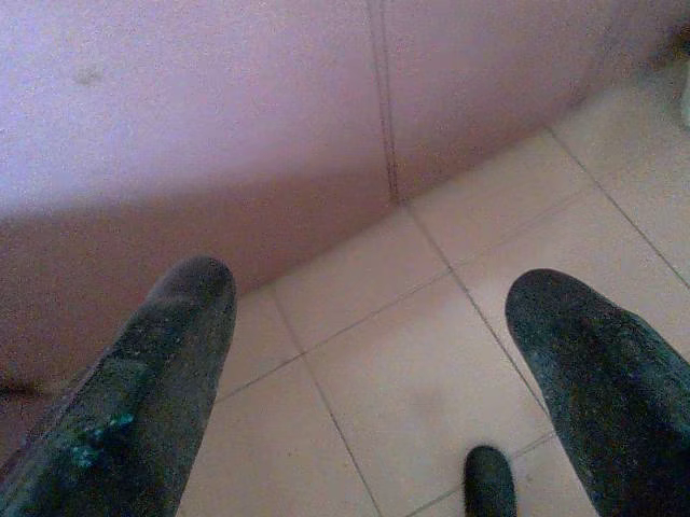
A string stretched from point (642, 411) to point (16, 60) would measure 41.5 centimeters.
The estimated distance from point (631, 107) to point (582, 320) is 90.2 centimeters.
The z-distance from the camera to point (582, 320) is 7.5 centimeters.
